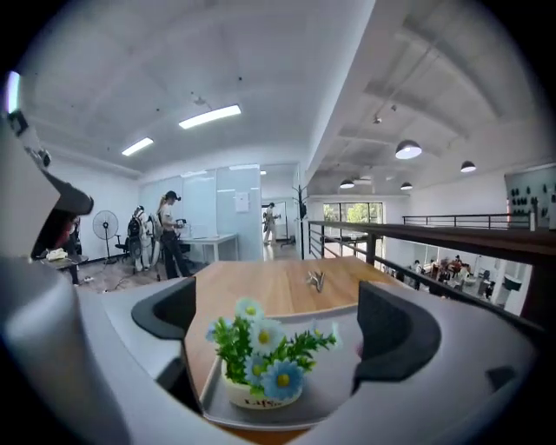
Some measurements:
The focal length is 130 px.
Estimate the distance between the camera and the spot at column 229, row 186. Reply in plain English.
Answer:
Somewhere near 3.11 metres.
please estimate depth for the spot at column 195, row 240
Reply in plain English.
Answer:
The camera is 2.11 metres from the spot at column 195, row 240.
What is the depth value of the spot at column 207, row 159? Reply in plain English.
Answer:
Approximately 3.17 metres.
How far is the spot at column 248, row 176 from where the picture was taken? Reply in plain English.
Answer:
The depth is 3.07 metres.
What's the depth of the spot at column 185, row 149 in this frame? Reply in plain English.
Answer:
I'd say 3.20 metres.
